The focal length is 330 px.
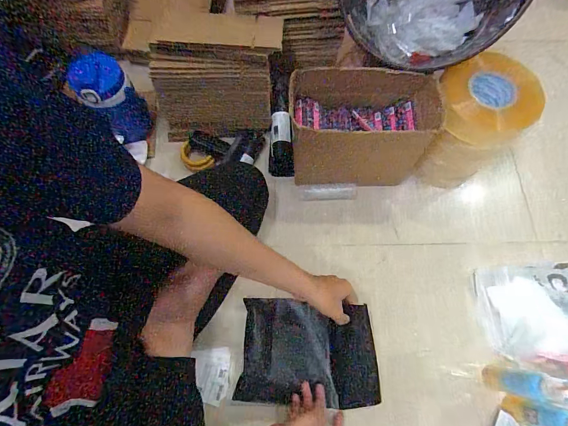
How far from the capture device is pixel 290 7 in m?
0.706

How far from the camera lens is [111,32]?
2.770 ft

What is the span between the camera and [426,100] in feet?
2.183

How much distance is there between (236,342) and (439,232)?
0.509m

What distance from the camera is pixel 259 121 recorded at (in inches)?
29.63

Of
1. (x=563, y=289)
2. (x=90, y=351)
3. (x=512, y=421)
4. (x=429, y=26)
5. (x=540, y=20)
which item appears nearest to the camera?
(x=90, y=351)

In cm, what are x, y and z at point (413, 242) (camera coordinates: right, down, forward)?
(29.3, 6.7, 74.4)

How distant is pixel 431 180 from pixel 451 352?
37.5cm

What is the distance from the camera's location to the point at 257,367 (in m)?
0.651

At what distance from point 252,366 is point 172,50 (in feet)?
2.134

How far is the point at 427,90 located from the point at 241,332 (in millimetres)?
609

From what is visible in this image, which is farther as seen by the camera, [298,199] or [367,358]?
[298,199]

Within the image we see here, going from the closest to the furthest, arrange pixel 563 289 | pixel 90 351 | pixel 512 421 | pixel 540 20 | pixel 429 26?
1. pixel 90 351
2. pixel 512 421
3. pixel 563 289
4. pixel 429 26
5. pixel 540 20

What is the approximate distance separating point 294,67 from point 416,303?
1.833 feet

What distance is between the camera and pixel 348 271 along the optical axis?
735 mm

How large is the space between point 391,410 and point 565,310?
39.7cm

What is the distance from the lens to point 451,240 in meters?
0.746

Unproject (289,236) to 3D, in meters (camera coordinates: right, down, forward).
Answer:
(0.013, 0.052, 0.735)

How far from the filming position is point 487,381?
0.639m

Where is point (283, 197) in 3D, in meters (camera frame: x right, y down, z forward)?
(-0.002, -0.035, 0.736)

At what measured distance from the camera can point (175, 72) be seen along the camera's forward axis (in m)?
0.696

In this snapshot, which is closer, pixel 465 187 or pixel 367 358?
pixel 367 358

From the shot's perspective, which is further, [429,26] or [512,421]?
[429,26]
